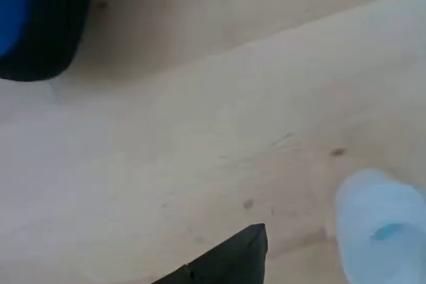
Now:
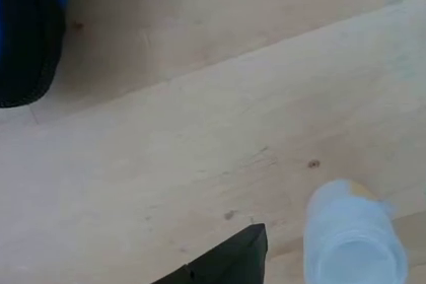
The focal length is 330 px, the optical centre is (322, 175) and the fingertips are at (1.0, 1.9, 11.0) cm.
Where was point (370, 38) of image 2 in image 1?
[400, 21]
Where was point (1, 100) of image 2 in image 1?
[22, 75]
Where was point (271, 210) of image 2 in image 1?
[293, 200]
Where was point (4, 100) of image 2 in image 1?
[25, 75]
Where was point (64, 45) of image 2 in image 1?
[86, 24]
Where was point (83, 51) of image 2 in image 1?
[106, 31]
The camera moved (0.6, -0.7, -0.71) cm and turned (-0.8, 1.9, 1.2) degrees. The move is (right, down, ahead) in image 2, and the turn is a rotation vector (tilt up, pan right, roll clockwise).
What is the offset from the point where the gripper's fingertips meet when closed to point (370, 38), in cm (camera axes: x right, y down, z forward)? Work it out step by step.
In image 1: (400, 21)
Lens distortion: small
Corrected for the turn = (400, 21) rotated by (0.8, -1.9, -1.2) degrees = (386, 15)
Parallax in y = 15 - 38 = -23 px
Pixels from centre = 15 - 175 = -160 px
Depth = (focal length · move down - pixels from centre · move ahead) / parallax = (330 · (-0.7) - (-160) · (-0.71)) / (-23) = (-231 - 113.6) / (-23) = -344.6 / (-23) = 15.0 cm
Right of the camera = (x - centre x) · depth / focal length = (370 - 322) · 15.0 / 330 = 2.2 cm
Down from the camera = (y - centre y) · depth / focal length = (38 - 175) · 15.0 / 330 = -6.2 cm
From the fingertips = (right, down, depth) - fingertips = (2.2, -6.2, 15.0) - (1.0, 1.9, 11.0) = (1.2, -8.1, 4.0) cm
Would the fingertips close on that exact spot? no
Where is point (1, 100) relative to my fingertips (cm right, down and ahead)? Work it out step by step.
In image 1: (22, 75)
Lens distortion: small
Corrected for the turn = (22, 75) rotated by (0.8, -1.9, -1.2) degrees = (-2, 73)
Parallax in y = 73 - 100 = -27 px
Pixels from centre = 73 - 175 = -102 px
Depth = (focal length · move down - pixels from centre · move ahead) / parallax = (330 · (-0.7) - (-102) · (-0.71)) / (-27) = (-231 - 72.42) / (-27) = -303.42 / (-27) = 11.2 cm
Right of the camera = (x - centre x) · depth / focal length = (1 - 322) · 11.2 / 330 = -10.9 cm
Down from the camera = (y - centre y) · depth / focal length = (100 - 175) · 11.2 / 330 = -2.5 cm
From the fingertips = (right, down, depth) - fingertips = (-10.9, -2.5, 11.2) - (1.0, 1.9, 11.0) = (-11.9, -4.4, 0.2) cm
Would the fingertips close on that exact spot? no
